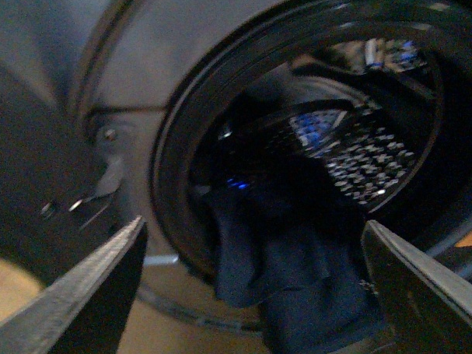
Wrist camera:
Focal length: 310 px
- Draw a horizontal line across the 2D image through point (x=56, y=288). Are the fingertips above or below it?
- above
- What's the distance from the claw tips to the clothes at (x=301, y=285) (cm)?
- about 32.0 cm
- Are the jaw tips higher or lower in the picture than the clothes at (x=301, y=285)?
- higher
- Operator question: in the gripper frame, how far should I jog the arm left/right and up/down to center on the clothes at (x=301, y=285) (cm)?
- right: 8.7 cm, down: 24.7 cm
